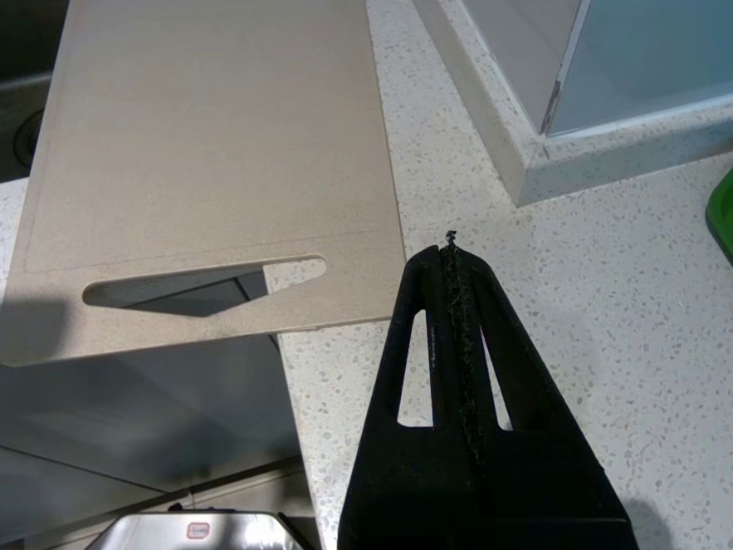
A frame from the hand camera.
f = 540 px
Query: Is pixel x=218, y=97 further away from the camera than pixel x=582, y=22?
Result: Yes
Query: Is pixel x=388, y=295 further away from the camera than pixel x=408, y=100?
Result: No
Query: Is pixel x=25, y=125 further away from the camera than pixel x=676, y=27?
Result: Yes
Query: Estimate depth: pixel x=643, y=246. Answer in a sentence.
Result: The depth of pixel x=643, y=246 is 33.5 cm.
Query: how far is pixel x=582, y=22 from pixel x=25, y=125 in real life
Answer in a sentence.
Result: Pixel x=25, y=125 and pixel x=582, y=22 sit about 74.0 cm from each other.
